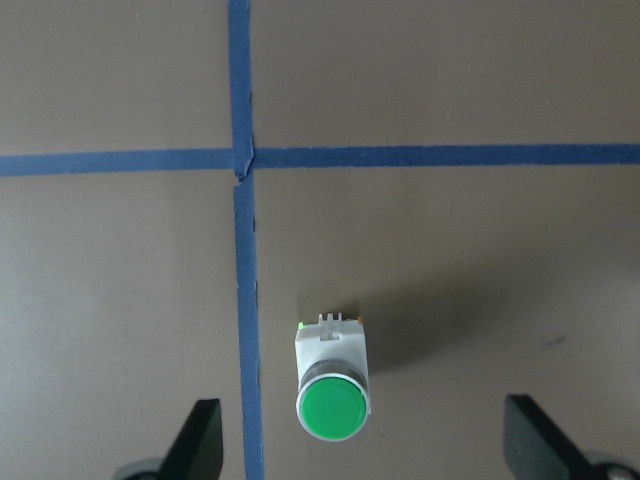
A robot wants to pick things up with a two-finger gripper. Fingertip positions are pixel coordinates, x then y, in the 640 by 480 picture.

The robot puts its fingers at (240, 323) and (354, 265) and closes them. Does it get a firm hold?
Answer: No

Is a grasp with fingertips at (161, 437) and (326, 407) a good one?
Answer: No

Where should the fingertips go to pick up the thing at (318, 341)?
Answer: [[272, 371], [392, 366]]

